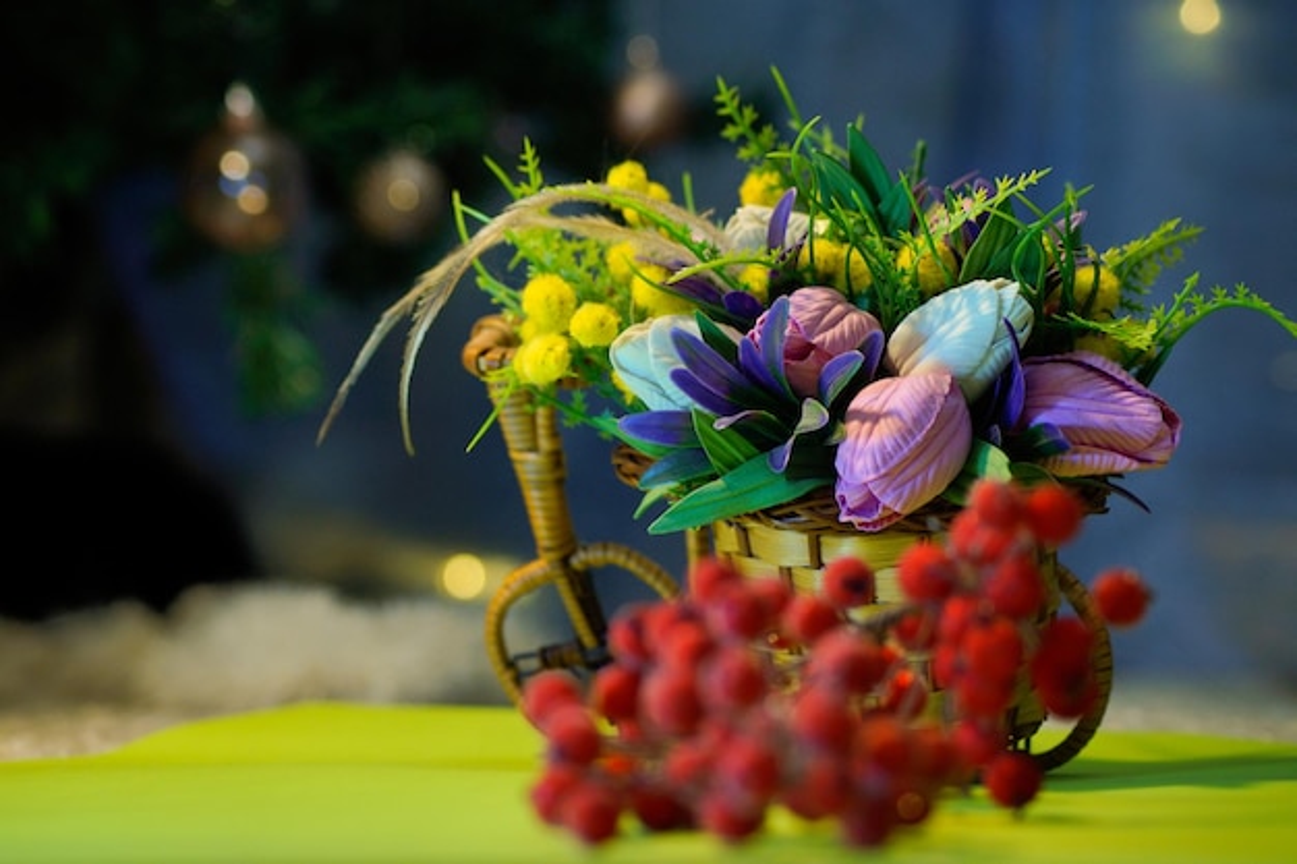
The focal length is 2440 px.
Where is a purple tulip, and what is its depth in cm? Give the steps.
Pixel: (1097, 415)
Opposite edges: (1022, 369), (1169, 454)
Apparent size = sqrt((1169 - 1022)^2 + (454 - 369)^2) = 170 px
Physical size ≈ 5.8 cm
Depth = focal length * physical size / apparent size = 2440 * 5.8 / 170 = 83.2 cm
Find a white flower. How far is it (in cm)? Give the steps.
Pixel: (964, 334)
Opposite edges: (889, 361), (1030, 309)
Apparent size = sqrt((1030 - 889)^2 + (361 - 309)^2) = 150 px
Physical size ≈ 5.1 cm
Depth = focal length * physical size / apparent size = 2440 * 5.1 / 150 = 83.0 cm
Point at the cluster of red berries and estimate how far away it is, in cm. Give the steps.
Pixel: (827, 686)
Opposite edges: (541, 773), (1144, 593)
Apparent size = sqrt((1144 - 541)^2 + (773 - 593)^2) = 629 px
Physical size ≈ 17.5 cm
Depth = focal length * physical size / apparent size = 2440 * 17.5 / 629 = 67.9 cm
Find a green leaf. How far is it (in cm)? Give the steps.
Pixel: (734, 496)
Opposite edges: (649, 525), (823, 477)
Apparent size = sqrt((823 - 649)^2 + (525 - 477)^2) = 180 px
Physical size ≈ 6.2 cm
Depth = focal length * physical size / apparent size = 2440 * 6.2 / 180 = 84.0 cm
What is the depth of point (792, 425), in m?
0.843
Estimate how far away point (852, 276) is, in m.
0.879
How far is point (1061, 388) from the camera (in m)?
0.835
